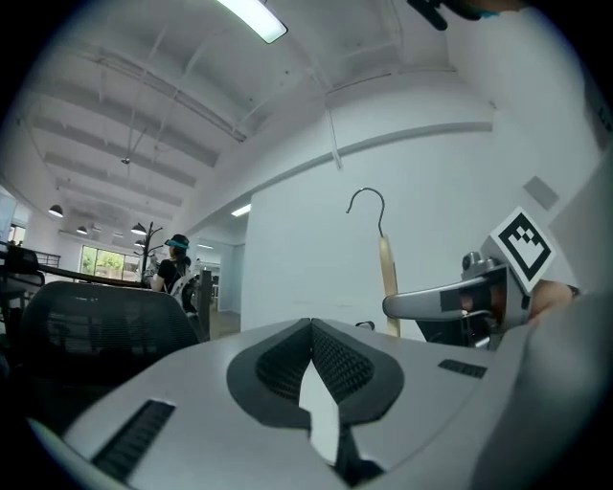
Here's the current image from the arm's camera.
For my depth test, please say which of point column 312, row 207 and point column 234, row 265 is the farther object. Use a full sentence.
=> In this photo, of point column 312, row 207 and point column 234, row 265, the more distant one is point column 234, row 265.
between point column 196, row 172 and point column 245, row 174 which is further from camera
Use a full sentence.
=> Between point column 196, row 172 and point column 245, row 174, the greater distance from the camera belongs to point column 196, row 172.
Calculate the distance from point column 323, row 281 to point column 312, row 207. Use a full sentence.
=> The segment joining point column 323, row 281 and point column 312, row 207 has a length of 0.545 m.
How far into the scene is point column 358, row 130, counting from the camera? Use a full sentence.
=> Measured from the camera, point column 358, row 130 is 0.921 m away.
